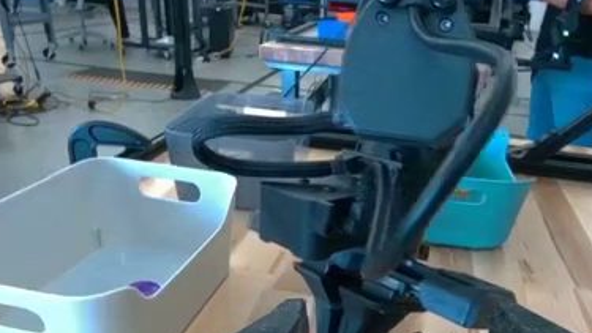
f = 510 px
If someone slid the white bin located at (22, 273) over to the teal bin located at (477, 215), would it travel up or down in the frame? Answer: Up.
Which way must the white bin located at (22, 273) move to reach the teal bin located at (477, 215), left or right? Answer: Right.
